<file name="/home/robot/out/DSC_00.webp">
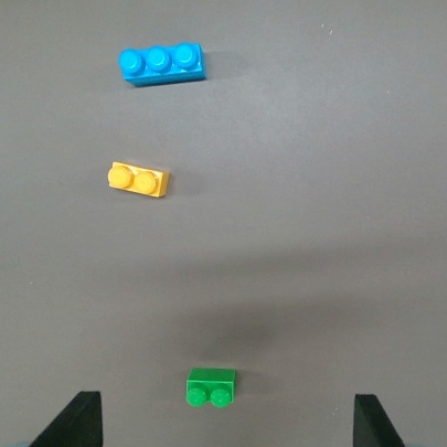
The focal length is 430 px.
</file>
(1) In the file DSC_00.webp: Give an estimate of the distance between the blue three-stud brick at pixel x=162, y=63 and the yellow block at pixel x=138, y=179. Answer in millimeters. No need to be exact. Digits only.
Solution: 136
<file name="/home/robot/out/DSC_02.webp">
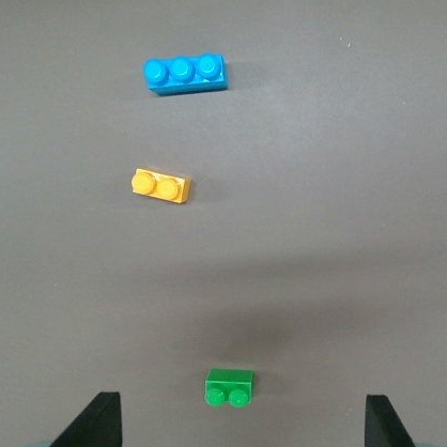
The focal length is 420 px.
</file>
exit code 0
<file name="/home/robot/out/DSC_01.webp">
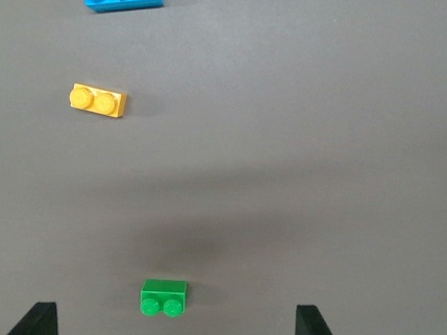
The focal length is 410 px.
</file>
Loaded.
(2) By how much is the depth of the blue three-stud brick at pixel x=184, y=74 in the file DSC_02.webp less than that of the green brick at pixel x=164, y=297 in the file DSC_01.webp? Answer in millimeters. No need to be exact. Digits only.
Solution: 78
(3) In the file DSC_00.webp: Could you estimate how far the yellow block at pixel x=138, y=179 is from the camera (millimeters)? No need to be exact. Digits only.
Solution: 512
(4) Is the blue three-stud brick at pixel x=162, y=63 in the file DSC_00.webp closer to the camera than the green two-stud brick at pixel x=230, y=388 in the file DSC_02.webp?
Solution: yes
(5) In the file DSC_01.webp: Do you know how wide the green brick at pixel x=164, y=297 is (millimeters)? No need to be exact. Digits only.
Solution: 45
